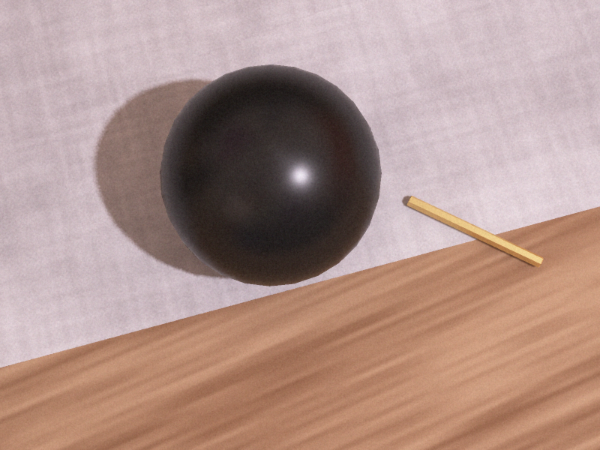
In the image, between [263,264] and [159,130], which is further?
[159,130]

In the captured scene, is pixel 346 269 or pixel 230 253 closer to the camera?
pixel 230 253

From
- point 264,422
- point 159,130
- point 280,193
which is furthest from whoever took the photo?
point 159,130

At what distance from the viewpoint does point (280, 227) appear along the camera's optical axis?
0.245m

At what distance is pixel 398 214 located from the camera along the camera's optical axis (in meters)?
0.305

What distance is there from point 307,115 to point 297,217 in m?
0.028

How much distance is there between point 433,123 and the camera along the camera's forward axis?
1.027ft

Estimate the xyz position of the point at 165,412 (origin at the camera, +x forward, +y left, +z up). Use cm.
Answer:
(29.0, 4.3, -6.0)

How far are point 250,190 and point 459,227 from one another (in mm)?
90

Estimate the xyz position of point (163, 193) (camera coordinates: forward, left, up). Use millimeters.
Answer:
(265, 40, 9)

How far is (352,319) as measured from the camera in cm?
29.7

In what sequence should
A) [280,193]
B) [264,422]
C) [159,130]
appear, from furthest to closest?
[159,130] → [264,422] → [280,193]

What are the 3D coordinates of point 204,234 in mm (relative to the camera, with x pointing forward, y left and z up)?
(252, 27, -3)

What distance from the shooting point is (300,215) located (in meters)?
0.244

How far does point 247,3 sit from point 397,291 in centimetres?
11.7

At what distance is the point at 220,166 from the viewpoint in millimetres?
243

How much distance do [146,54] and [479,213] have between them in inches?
5.09

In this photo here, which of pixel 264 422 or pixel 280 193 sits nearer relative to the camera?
pixel 280 193

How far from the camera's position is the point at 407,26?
0.322 meters

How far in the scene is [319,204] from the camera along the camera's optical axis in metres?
0.245

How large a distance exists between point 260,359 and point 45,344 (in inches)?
2.79

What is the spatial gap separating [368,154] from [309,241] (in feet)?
0.102

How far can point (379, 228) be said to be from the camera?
0.998 feet
